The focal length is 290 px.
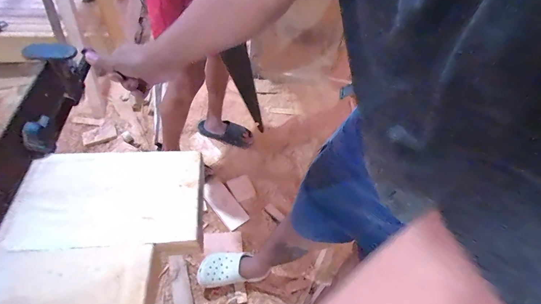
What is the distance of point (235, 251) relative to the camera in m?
1.100

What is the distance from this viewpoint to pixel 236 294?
1.034m

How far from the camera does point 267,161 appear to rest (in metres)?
1.399

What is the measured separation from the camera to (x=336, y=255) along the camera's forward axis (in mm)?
1137

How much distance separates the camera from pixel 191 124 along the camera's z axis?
138.9cm

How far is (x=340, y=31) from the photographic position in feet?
4.449

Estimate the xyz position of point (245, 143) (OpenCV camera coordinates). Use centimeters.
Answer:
(-12.3, -4.2, 141.6)

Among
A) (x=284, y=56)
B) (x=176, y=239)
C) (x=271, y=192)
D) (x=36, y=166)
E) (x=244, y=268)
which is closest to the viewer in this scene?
(x=176, y=239)

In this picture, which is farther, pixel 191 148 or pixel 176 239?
pixel 191 148

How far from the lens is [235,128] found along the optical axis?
1.402m

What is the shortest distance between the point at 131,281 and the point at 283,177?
1.101 meters

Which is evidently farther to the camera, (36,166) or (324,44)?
(324,44)

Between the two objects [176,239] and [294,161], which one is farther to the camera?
[294,161]

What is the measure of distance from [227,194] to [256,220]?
169 millimetres

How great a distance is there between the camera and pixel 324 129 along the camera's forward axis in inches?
57.71

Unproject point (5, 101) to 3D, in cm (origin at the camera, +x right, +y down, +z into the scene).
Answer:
(-135.9, -26.1, 146.0)

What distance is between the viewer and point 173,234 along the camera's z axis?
311 mm

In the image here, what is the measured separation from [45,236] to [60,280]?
52mm

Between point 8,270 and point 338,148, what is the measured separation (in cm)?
46.3

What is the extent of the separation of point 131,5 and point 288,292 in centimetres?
170.4

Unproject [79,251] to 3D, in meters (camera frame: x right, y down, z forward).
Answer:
(-0.194, 0.101, 0.291)

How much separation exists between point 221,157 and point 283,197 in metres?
0.347

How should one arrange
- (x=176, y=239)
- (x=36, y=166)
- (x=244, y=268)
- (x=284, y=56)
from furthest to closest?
(x=284, y=56), (x=244, y=268), (x=36, y=166), (x=176, y=239)
